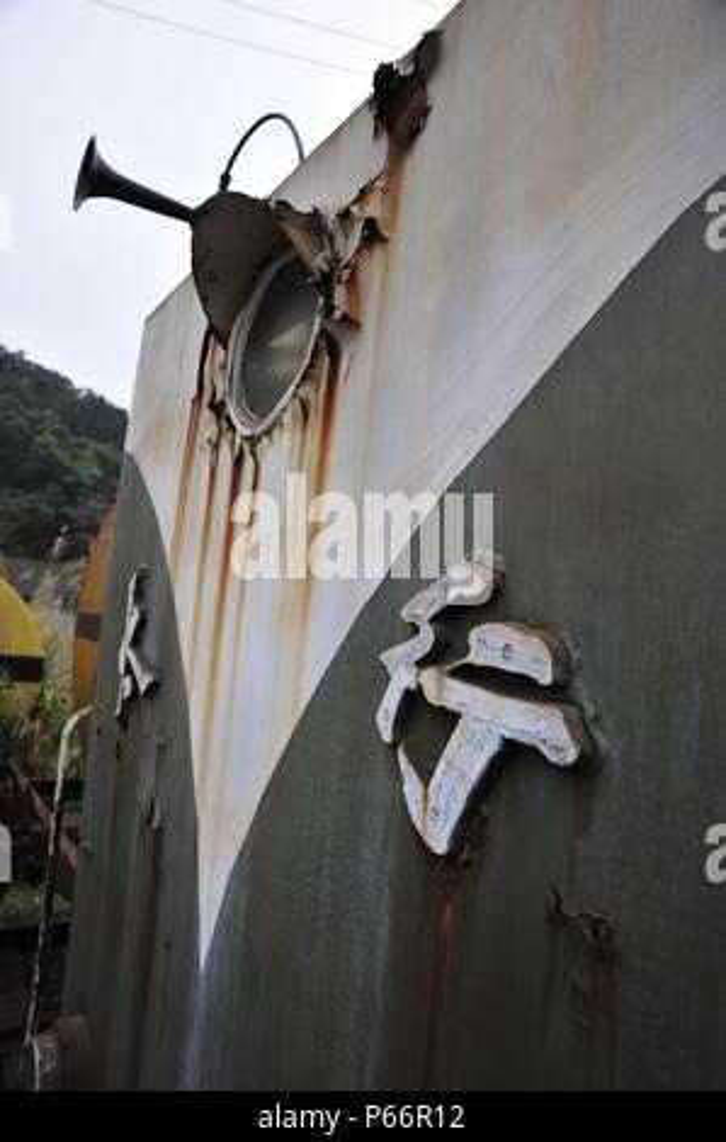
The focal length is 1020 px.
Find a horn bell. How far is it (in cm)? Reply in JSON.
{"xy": [122, 188], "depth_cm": 269.9}
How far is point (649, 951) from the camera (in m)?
1.358
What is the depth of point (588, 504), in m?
1.505
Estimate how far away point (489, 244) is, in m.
1.761
